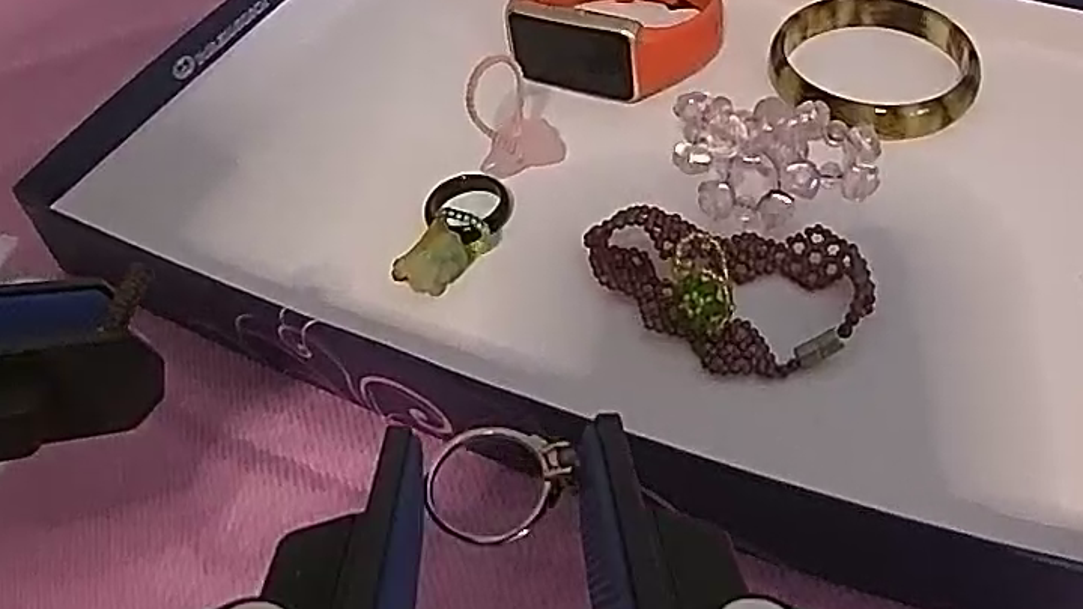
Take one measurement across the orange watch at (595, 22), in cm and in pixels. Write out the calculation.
True span ≈ 6.2 cm
Edge pixels: (507, 22), (722, 22)
Span in pixels = 722 − 507 = 215 px
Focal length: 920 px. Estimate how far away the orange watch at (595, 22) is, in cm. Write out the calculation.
Distance = focal length × true span ÷ span in pixels = 920 × 6.2 ÷ 215 = 26.5 cm
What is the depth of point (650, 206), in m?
0.21
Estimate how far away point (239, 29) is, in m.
0.30
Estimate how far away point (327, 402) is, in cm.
20.4
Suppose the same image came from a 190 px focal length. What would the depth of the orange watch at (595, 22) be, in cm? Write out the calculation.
Distance = focal length × true span ÷ span in pixels = 190 × 6.2 ÷ 215 = 5.5 cm
